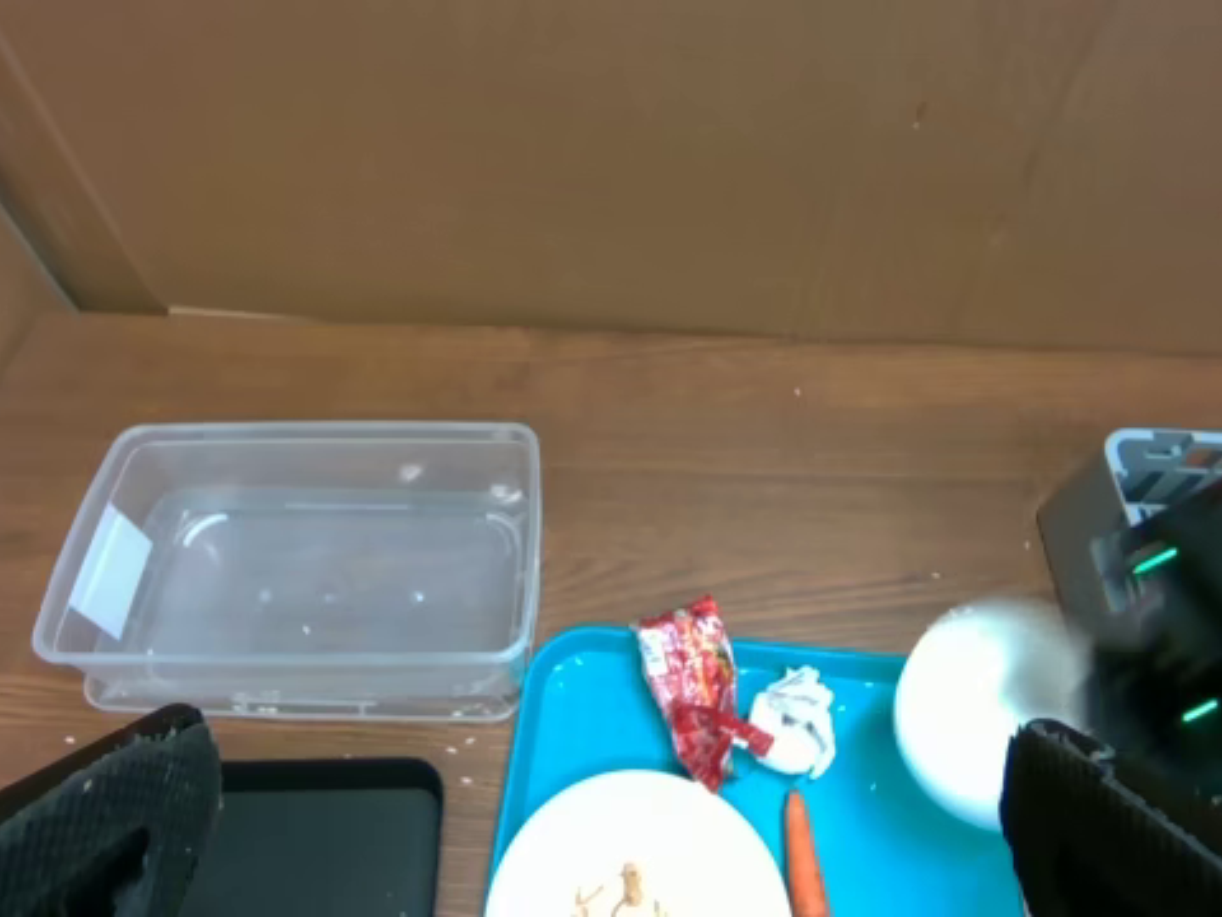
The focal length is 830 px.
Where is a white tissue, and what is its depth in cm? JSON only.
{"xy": [790, 714], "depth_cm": 55.7}
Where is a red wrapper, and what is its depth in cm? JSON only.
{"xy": [688, 658], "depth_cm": 58.9}
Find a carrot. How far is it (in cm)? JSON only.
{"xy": [800, 864], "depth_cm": 52.2}
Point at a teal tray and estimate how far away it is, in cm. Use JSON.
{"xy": [912, 864], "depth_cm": 53.4}
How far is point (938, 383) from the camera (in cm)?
78.0
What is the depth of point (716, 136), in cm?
64.2
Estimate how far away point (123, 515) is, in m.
0.604
